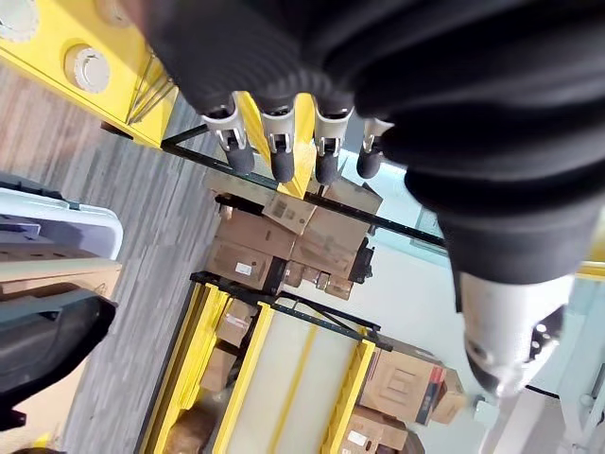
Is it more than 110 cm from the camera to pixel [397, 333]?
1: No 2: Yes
2: Yes
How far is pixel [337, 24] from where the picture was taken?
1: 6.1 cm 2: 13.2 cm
1: 6.1 cm
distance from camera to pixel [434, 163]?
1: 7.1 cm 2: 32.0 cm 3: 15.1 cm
1: 7.1 cm
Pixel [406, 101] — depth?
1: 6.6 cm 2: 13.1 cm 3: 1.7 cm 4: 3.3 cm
1: 6.6 cm
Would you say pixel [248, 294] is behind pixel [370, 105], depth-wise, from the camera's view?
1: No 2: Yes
2: Yes
